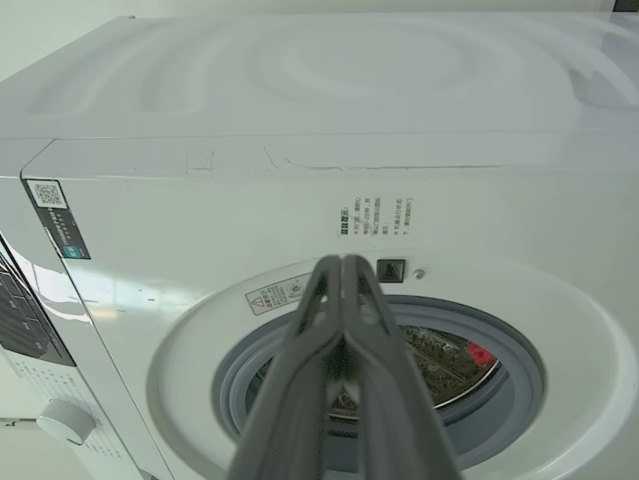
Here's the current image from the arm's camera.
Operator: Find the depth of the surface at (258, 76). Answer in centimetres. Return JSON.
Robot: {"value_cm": 43.3}
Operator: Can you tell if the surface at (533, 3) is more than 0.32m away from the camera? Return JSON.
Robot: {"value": true}
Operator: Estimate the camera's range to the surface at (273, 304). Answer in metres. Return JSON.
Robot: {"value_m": 0.382}
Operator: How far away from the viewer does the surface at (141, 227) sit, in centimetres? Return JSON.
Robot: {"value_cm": 31.2}
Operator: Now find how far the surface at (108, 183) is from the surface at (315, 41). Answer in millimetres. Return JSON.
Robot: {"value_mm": 347}
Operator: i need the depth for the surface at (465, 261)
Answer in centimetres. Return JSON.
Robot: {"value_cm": 34.3}
